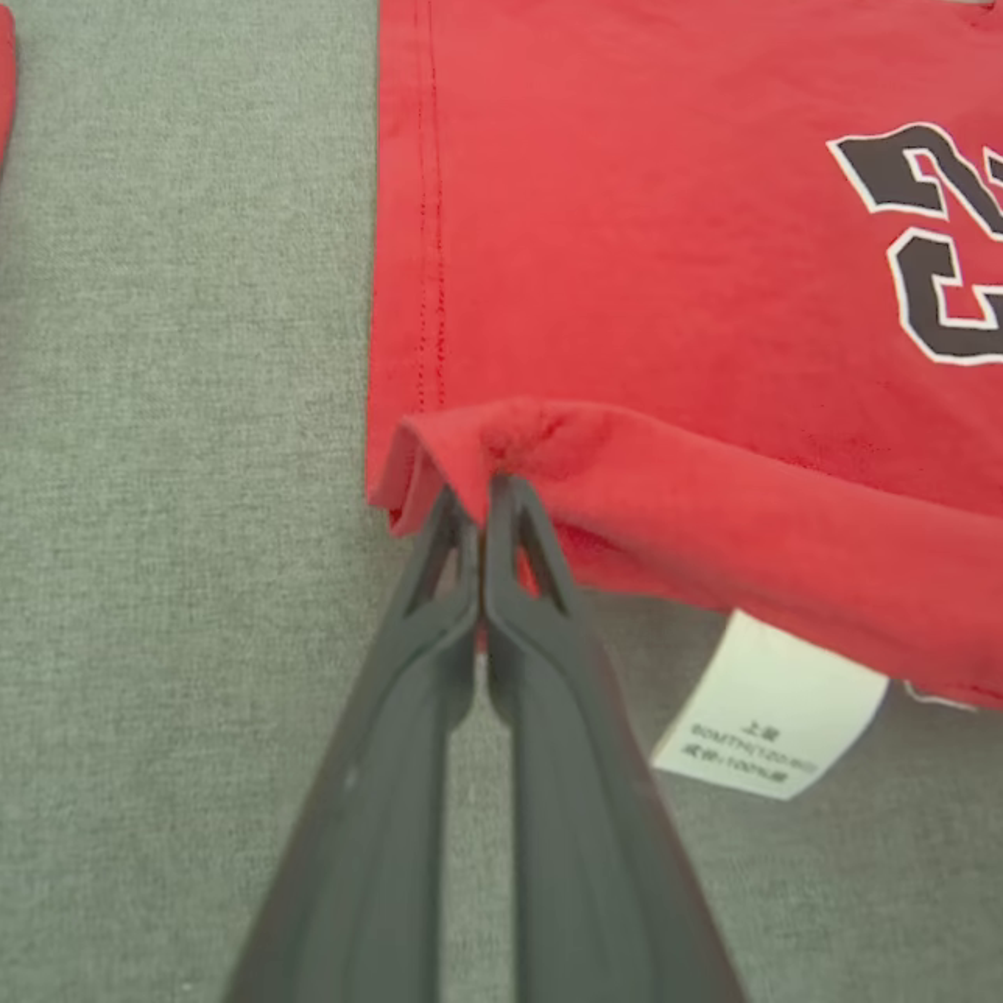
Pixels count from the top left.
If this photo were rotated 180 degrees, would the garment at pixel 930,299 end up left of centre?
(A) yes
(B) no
A
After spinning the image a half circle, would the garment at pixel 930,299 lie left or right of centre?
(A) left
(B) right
A
